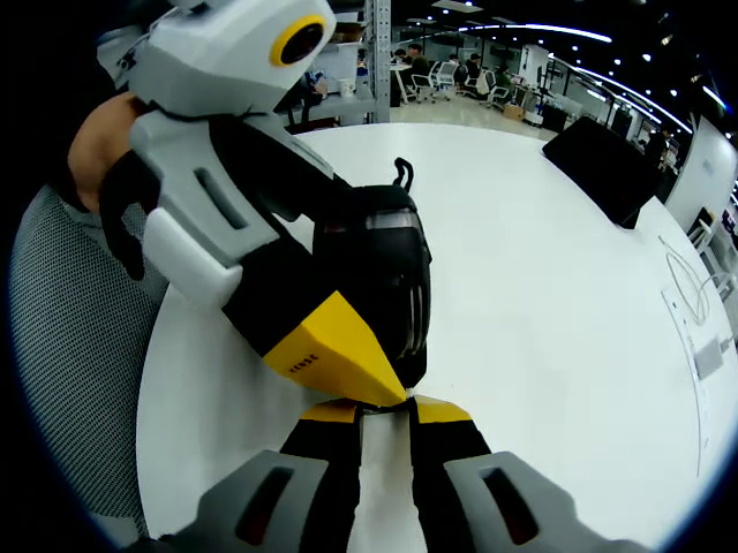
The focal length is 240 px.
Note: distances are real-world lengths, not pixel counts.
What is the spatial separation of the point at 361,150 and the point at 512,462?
36.8cm

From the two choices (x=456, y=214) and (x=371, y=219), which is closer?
(x=371, y=219)

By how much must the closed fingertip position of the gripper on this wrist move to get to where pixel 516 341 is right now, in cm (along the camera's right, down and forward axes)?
(8.7, -2.3, 1.5)

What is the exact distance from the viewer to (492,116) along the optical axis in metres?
3.057

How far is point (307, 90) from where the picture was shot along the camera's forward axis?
69.5cm

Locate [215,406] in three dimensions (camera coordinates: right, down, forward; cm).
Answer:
(-10.5, 7.9, 11.6)

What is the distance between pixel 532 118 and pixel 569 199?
463.4 cm

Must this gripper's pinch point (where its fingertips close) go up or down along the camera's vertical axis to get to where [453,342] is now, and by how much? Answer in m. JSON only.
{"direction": "up", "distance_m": 0.025}

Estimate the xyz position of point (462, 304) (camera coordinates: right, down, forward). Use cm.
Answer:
(5.7, 1.5, 15.9)

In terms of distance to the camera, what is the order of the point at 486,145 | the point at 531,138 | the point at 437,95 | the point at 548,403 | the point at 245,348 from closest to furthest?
1. the point at 548,403
2. the point at 245,348
3. the point at 486,145
4. the point at 531,138
5. the point at 437,95

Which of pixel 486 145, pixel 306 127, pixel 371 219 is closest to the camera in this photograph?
pixel 371 219

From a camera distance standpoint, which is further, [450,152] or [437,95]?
[437,95]

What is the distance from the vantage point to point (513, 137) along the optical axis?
39.3 centimetres

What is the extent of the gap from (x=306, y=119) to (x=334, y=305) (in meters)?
0.915

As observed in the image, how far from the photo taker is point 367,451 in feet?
0.348

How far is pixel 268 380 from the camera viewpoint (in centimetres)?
13.0

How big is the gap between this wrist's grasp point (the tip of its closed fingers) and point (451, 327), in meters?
0.059

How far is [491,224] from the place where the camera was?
0.693 ft

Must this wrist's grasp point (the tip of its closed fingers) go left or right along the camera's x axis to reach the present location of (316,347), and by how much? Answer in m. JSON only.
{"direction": "left", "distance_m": 0.020}

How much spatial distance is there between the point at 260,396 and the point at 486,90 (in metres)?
5.328

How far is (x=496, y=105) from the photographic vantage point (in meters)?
3.373

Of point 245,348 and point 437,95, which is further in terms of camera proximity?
point 437,95

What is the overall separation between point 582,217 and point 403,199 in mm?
298

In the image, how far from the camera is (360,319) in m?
0.075

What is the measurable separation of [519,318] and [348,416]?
131mm

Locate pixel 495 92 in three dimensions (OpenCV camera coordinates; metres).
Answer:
(2.198, -3.591, 3.182)

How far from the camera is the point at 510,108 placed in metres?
3.023
